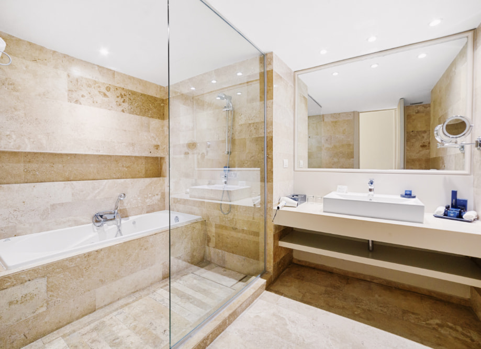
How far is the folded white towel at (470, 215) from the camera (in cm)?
170.3
